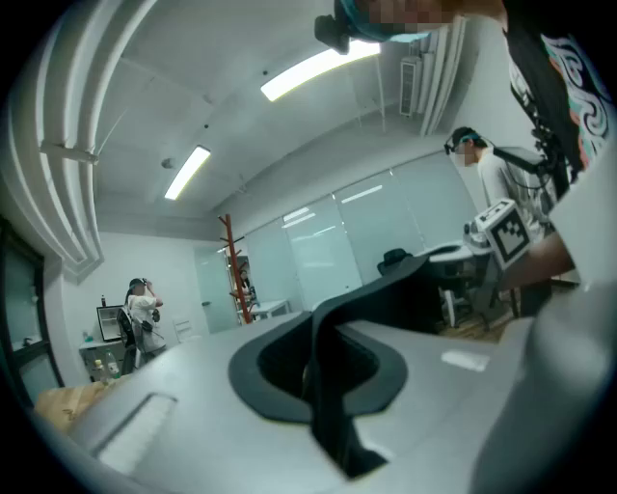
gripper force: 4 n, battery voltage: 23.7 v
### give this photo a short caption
people working in a white office

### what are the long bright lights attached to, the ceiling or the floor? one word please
ceiling

### The point at [236, 274] vs the point at [392, 140], which is nearer the lens? Use a full sentence.
The point at [236, 274] and the point at [392, 140] differ in depth, and the closer of them is the point at [236, 274].

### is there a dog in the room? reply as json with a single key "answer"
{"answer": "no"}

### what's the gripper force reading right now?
4 n

